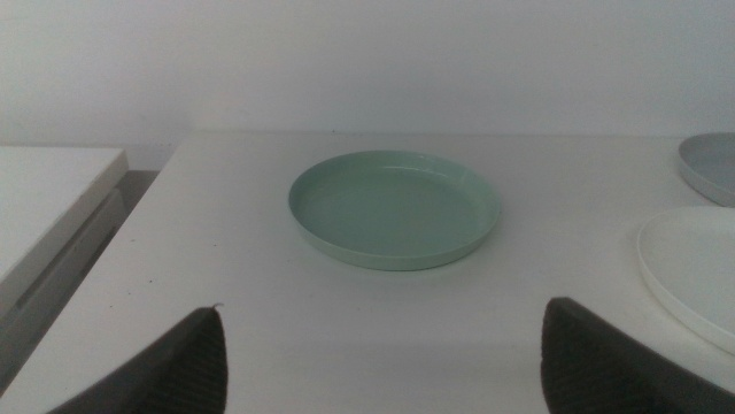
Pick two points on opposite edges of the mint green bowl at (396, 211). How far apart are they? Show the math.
Actual span ≈ 18.4 cm
Opposite edges: (291, 210), (498, 210)
Span in the image = 498 - 291 = 207 px
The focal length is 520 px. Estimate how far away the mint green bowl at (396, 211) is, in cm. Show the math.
Depth = focal length × actual span / span in the image = 520 × 18.4 / 207 = 46.2 cm
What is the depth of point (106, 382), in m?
0.09
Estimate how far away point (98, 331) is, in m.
0.35
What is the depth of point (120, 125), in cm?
62.8
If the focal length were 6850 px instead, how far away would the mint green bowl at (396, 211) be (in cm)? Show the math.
Depth = focal length × actual span / span in the image = 6850 × 18.4 / 207 = 608.9 cm
